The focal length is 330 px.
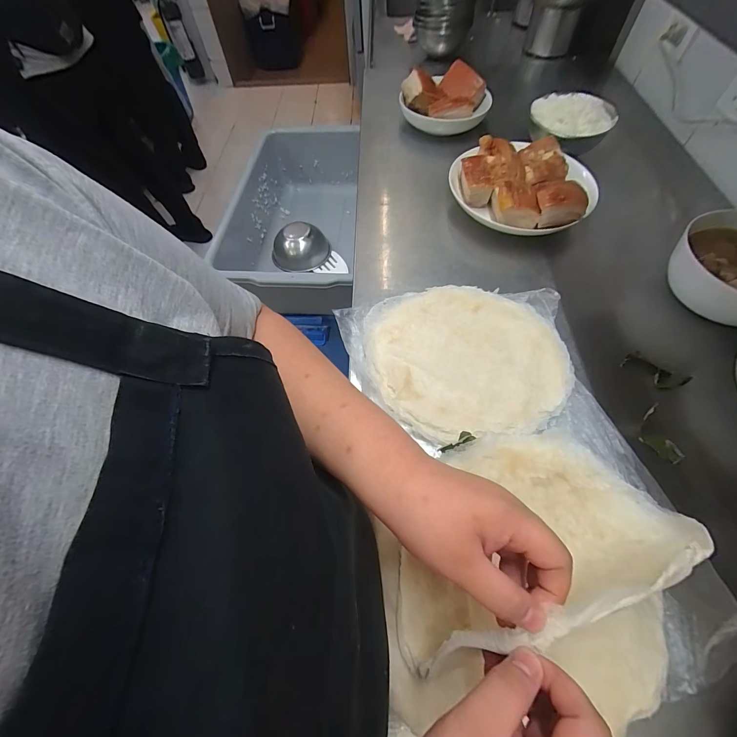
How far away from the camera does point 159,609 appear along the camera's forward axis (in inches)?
5.18

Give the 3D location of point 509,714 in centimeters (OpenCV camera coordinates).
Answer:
(6.9, 16.8, 16.2)

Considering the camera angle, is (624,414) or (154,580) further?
(624,414)

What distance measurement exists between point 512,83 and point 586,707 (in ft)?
4.479

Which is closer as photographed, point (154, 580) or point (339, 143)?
point (154, 580)

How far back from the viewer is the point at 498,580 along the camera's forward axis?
0.190 meters

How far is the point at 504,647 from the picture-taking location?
200 mm

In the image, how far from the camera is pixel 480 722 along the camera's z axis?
0.527 ft

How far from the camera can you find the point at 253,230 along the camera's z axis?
896 mm

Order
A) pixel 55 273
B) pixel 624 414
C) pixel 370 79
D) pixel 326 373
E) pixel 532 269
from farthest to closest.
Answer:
pixel 370 79 > pixel 532 269 > pixel 624 414 > pixel 326 373 > pixel 55 273

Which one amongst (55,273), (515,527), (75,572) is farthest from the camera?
(515,527)

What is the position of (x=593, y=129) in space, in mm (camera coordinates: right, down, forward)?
(425, -452, 630)

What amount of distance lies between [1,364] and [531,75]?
1.395 m

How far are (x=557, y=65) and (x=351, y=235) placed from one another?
2.565 ft

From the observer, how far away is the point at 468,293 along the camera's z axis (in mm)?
527

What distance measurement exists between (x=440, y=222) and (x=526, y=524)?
59.0cm

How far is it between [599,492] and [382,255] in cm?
45.8

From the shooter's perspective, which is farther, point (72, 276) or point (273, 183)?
point (273, 183)

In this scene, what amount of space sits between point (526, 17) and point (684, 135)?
0.747 m

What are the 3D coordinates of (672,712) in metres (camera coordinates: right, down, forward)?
(0.262, 0.297, 0.288)

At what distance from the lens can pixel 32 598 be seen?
0.103 meters

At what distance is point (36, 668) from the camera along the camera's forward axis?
102 millimetres

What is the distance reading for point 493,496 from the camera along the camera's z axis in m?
0.213
